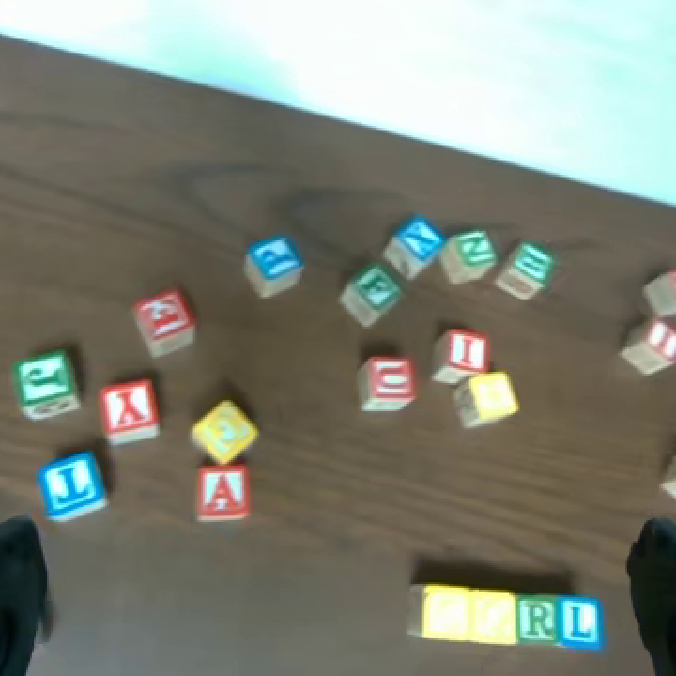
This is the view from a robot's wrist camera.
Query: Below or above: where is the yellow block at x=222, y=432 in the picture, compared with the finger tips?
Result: above
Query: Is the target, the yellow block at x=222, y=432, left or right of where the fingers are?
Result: left
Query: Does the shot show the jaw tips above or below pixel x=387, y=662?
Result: above
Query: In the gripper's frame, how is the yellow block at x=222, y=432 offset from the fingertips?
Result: left by 6.9 centimeters, down by 14.9 centimeters and forward by 24.6 centimeters
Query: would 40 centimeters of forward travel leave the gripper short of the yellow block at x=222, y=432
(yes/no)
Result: no
